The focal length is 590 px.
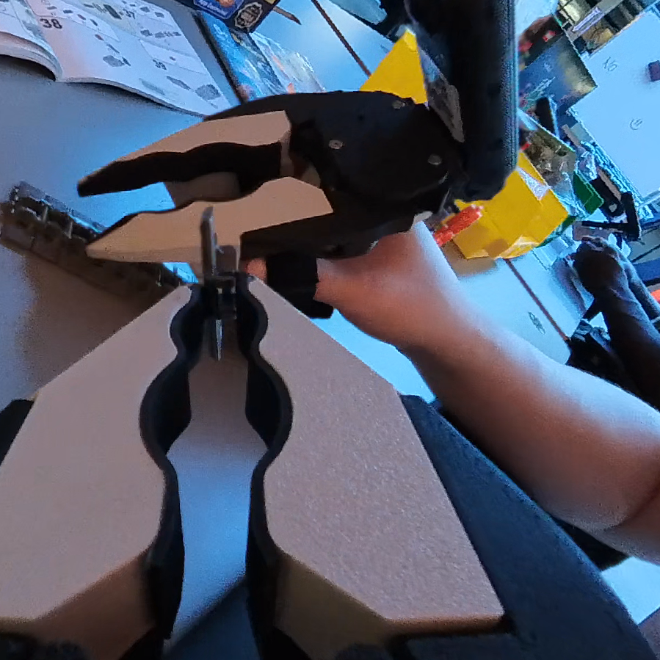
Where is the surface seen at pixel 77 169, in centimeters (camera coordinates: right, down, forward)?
(-13.1, -8.2, 28.3)

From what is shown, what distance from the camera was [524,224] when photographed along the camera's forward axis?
730 millimetres

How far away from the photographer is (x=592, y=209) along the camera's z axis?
1936 mm

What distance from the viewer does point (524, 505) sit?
0.271 ft

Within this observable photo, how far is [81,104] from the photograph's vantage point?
317mm

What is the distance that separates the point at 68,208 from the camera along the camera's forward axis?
0.854 ft

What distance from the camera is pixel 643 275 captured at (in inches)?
101.69

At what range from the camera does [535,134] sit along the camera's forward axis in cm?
99.8

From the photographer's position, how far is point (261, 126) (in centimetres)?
27.3

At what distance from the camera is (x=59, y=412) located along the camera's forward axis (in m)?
0.086
